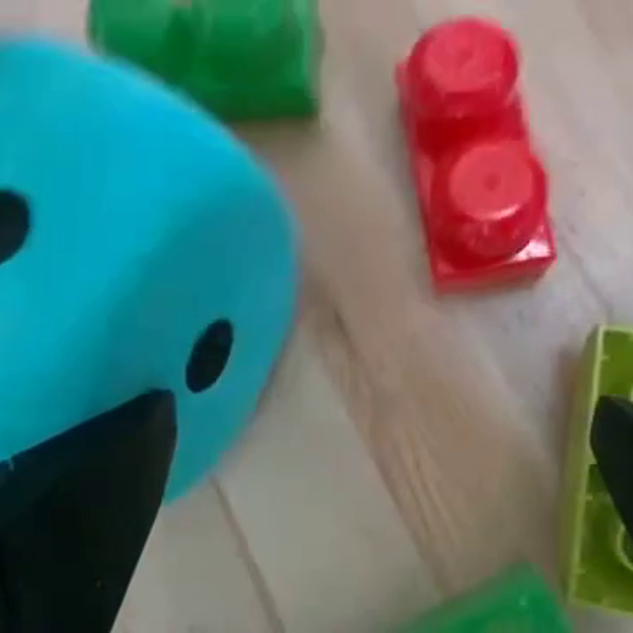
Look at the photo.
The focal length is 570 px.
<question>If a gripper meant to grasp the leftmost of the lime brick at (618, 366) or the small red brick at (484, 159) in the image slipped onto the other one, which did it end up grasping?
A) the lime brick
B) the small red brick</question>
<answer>A)</answer>
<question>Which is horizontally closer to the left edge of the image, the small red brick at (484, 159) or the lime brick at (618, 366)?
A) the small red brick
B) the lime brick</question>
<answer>A)</answer>
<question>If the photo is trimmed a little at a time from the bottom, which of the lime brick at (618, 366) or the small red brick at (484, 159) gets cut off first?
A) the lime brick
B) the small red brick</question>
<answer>A)</answer>
